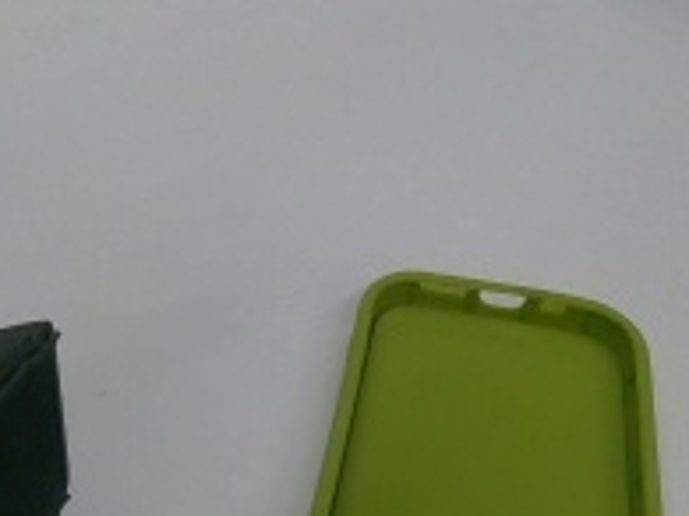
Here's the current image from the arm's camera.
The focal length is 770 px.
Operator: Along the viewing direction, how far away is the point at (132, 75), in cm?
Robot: about 29.9 cm
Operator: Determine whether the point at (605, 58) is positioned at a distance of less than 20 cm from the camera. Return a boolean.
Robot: false
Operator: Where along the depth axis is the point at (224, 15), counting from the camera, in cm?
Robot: about 33.6 cm
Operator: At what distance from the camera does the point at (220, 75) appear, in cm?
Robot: about 30.3 cm
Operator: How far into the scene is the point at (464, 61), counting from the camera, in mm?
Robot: about 320 mm
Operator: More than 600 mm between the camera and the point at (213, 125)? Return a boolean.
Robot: false
